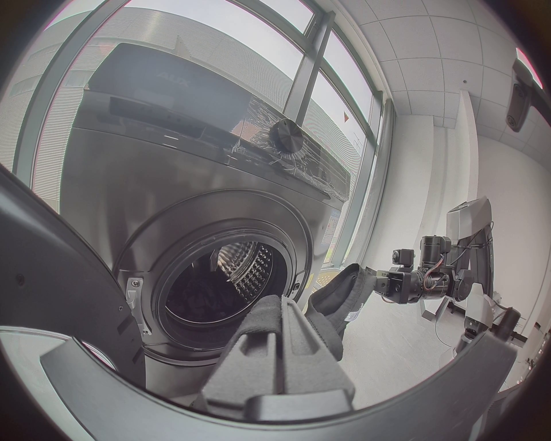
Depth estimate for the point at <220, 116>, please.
16.1 cm.
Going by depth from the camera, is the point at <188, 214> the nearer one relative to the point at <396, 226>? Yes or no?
Yes.
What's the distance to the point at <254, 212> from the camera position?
25.6 cm.
